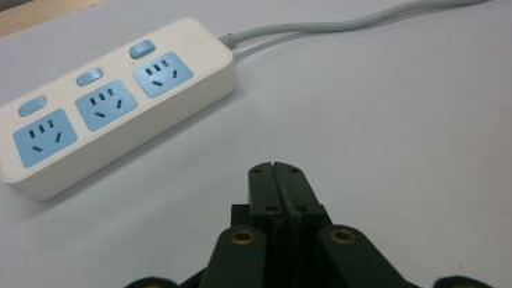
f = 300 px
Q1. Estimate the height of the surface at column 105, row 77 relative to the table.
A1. Relative to the table, the height of the surface at column 105, row 77 is 1.2 in.

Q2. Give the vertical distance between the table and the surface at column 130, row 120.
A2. Measured up from the table, the surface at column 130, row 120 is at 1.1 in.

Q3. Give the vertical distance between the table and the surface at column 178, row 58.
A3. The surface at column 178, row 58 is 1.2 in above the table.

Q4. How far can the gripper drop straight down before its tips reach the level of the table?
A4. The tool tip's height over the table is 2.8 in.

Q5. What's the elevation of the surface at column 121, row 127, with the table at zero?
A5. Relative to the table, the height of the surface at column 121, row 127 is 1.1 in.

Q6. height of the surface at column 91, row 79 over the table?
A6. Relative to the table, the height of the surface at column 91, row 79 is 1.2 in.

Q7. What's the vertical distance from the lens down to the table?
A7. The lens's height over the table is 6.8 in.

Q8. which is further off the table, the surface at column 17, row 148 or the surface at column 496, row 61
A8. The one that's higher is the surface at column 17, row 148.

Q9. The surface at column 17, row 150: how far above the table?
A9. The surface at column 17, row 150 is 1.1 in above the table.

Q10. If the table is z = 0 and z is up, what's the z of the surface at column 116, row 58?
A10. Measured up from the table, the surface at column 116, row 58 is at 1.2 in.

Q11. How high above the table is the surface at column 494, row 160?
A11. The surface at column 494, row 160 is 0.0 in above the table.

